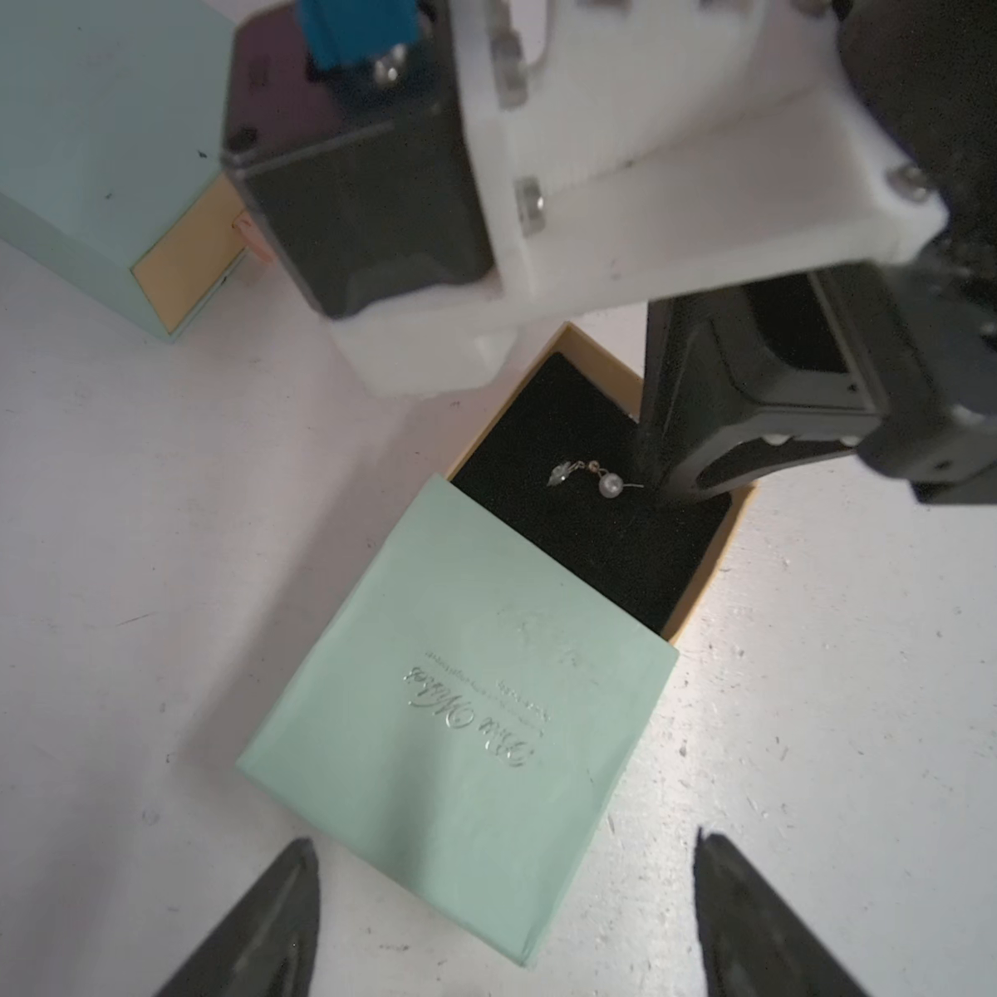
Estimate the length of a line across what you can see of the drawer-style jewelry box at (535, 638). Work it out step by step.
True size ≈ 8.9 cm
Opposite edges: (387, 538), (649, 715)
Size in the image = sqrt((649 - 387)^2 + (715 - 538)^2) = 316 px
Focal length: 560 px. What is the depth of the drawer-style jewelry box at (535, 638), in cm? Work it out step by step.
Depth = focal length * true size / size in the image = 560 * 8.9 / 316 = 15.8 cm
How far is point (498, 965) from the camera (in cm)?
16.7
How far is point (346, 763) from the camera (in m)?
0.143
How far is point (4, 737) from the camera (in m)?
0.158
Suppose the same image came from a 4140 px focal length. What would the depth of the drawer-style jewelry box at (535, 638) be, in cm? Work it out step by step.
Depth = focal length * true size / size in the image = 4140 * 8.9 / 316 = 116.6 cm
